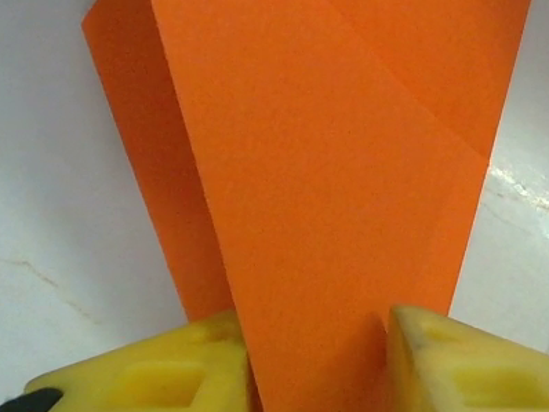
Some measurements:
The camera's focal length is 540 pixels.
<question>What two moves in the plane normal to the approach direction would put the TCP in line with the paper at (x=326, y=86)?
(A) left by 1 mm; down by 38 mm
(B) left by 1 mm; up by 38 mm</question>
<answer>B</answer>
<question>How far does the camera sit from the paper at (x=326, y=86)?
(A) 96 mm
(B) 169 mm</question>
<answer>A</answer>
